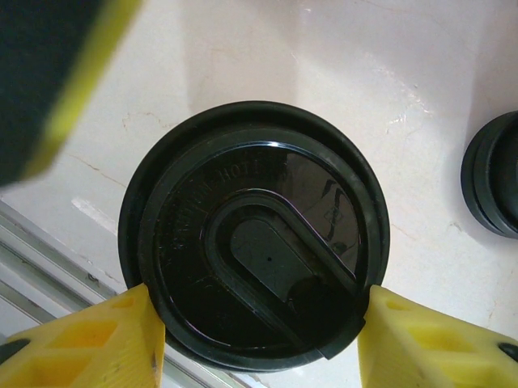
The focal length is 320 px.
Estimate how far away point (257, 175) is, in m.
0.09
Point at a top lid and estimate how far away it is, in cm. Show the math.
Position in the image: (254, 222)
Opposite edges: (119, 236), (388, 236)
Apparent span = 388 − 119 = 269 px
True span ≈ 8.2 cm
Distance from the camera = focal length × true span ÷ apparent span = 320 × 8.2 ÷ 269 = 9.8 cm
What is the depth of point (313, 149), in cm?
9.3
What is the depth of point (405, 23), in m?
0.21
